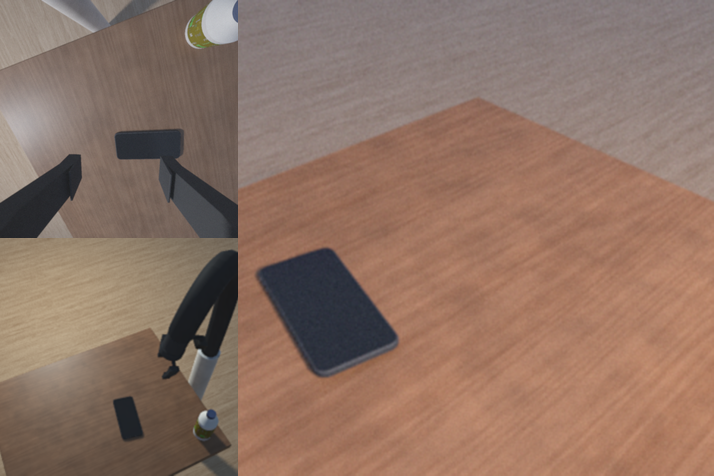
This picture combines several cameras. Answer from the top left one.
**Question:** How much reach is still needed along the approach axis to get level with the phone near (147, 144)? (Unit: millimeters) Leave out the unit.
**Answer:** 245

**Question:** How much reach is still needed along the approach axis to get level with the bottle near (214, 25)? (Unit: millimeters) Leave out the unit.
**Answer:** 106

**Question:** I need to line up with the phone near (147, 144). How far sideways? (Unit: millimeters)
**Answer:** right 67

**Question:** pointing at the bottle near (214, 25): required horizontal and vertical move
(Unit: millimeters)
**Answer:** right 121; up 145

